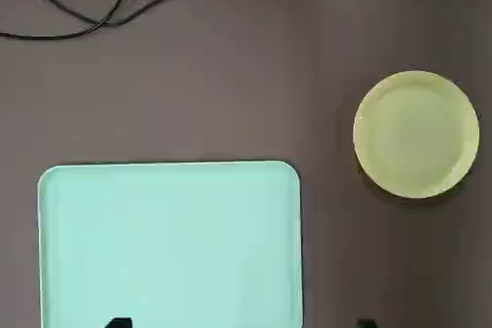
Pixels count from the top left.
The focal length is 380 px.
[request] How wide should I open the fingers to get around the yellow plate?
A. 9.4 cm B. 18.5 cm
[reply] B
